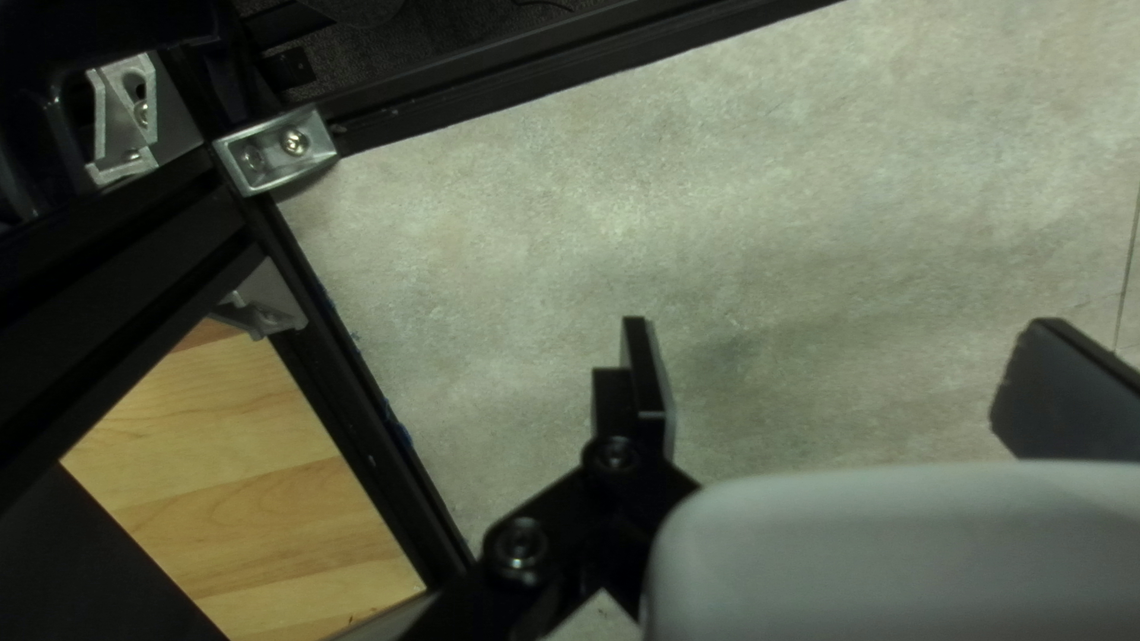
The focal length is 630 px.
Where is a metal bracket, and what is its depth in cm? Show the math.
Location: (279, 150)
Edges: (227, 170), (328, 132)
Span in pixels = √((328 - 227)² + (170 - 132)²) = 108 px
True span ≈ 3.4 cm
Depth = focal length × true span / span in pixels = 630 × 3.4 / 108 = 19.8 cm
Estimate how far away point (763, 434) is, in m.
0.291
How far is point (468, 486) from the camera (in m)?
0.303
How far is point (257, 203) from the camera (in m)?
0.218
